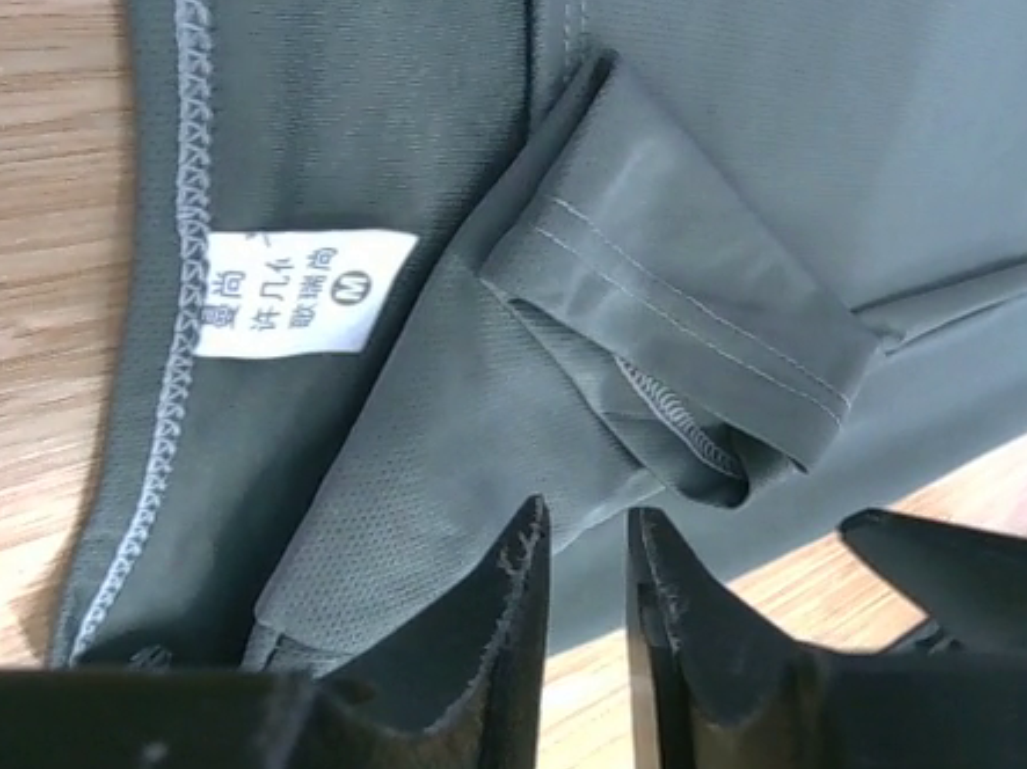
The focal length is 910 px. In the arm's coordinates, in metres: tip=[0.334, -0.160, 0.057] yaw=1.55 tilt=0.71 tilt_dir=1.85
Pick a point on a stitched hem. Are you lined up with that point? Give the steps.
Stitched hem: pixel (158, 469)
Going straight down, the gripper lands at: (466, 398)
Gap right in the picture ≈ -0.052 m
Gap up in the picture ≈ 0.009 m (measured parallel to the ground, though from here the point appears below the landing spot)
Picture right, in the arm's axes = (cos(yaw), sin(yaw)) = (cos(1.55), sin(1.55)) = (0.021, 1.000)
Picture up, in the arm's axes = (-sin(yaw), cos(yaw)) = (-1.000, 0.021)
Move = gap right × picture right + gap up × picture up = -0.052 × (0.021, 1.000) + 0.009 × (-1.000, 0.021) = (-0.010, -0.052) m
New position = tip + move = (0.334, -0.160) + (-0.010, -0.052) = (0.324, -0.212) m
Distance to move = √((-0.010)² + (-0.052)²) = 0.053 m
Lined up (within 0.02 m)? 0.053 ≥ 0.02, so no
